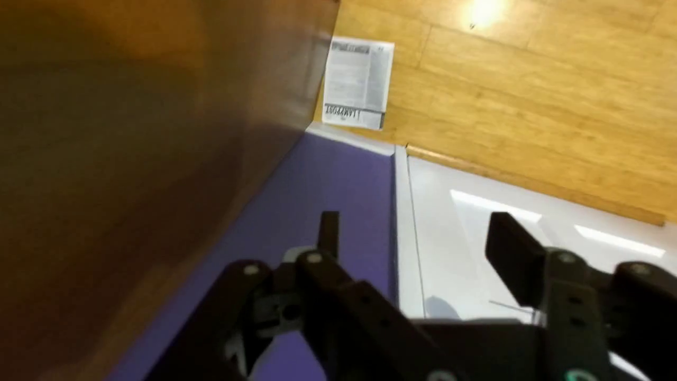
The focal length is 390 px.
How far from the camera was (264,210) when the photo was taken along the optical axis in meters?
0.770

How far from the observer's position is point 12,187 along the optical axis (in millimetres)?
218

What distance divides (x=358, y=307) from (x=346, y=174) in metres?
0.959

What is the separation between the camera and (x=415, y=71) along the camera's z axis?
51.41 inches

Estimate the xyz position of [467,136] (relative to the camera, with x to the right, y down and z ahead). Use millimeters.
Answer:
(444, -195, 1364)

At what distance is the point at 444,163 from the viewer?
1387mm

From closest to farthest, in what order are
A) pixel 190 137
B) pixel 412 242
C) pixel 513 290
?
1. pixel 513 290
2. pixel 190 137
3. pixel 412 242

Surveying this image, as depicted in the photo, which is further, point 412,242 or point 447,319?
point 412,242

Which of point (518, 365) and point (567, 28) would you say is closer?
point (518, 365)

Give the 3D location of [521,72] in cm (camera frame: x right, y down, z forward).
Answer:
(58.5, -38.6, 125.5)

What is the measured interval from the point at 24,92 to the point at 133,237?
0.631ft

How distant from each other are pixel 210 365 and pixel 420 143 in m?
1.368

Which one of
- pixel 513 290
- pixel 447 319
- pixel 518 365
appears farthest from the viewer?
pixel 447 319

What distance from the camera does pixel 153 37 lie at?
1.009 ft

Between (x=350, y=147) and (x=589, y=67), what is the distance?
2.584 ft

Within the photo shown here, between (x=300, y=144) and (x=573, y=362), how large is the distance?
1125mm

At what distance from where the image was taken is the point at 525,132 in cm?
132.7

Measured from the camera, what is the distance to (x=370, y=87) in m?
1.345

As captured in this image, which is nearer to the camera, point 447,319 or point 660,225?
point 447,319

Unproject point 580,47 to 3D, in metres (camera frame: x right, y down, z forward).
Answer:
(0.738, -0.445, 1.196)

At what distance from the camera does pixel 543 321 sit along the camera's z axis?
94mm

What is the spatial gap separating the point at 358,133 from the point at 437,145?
28.8 centimetres

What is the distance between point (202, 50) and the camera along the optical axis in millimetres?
395
